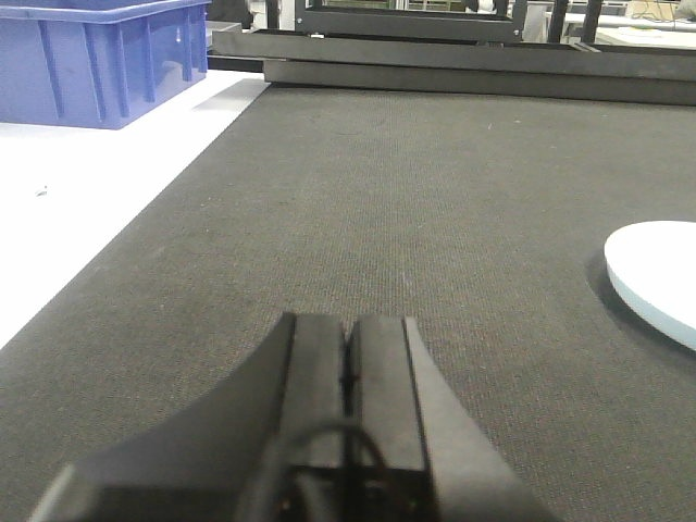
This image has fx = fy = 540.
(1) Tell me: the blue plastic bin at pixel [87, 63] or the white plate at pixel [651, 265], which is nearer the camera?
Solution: the white plate
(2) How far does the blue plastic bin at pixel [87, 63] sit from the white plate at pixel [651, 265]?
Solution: about 74.0 cm
